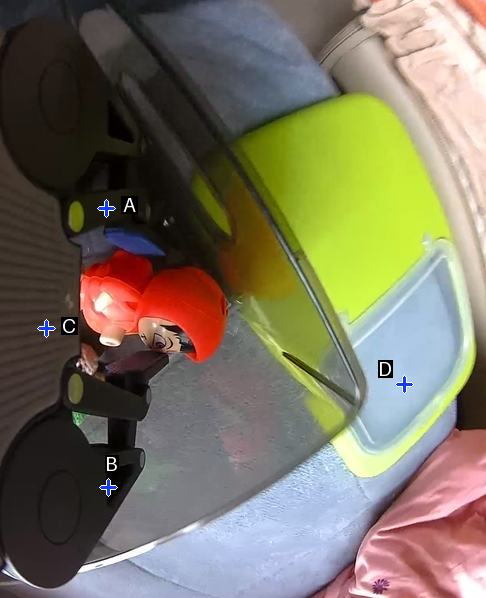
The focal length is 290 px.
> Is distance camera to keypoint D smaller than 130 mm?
no
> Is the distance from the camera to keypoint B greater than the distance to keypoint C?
yes
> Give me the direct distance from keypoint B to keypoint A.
80 mm
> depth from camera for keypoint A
68 mm
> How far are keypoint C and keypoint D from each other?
371 mm
